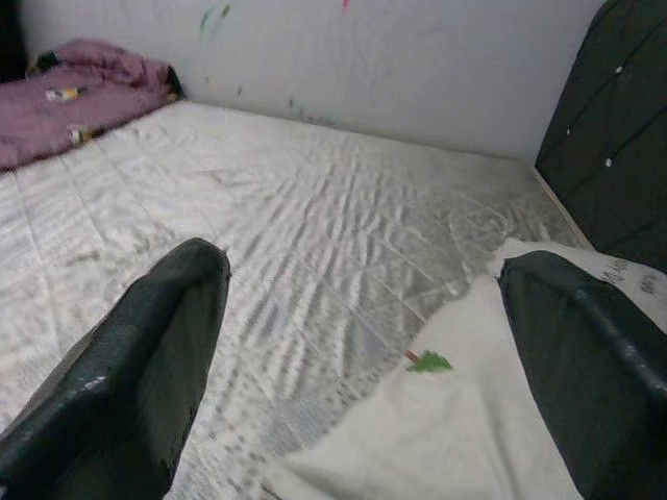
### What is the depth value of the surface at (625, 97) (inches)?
36.5

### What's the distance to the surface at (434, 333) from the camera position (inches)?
19.1

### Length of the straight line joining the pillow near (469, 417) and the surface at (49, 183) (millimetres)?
912

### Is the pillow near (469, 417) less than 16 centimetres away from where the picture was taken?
No.

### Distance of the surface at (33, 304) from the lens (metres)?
0.592

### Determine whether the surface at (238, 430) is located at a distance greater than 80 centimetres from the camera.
No.

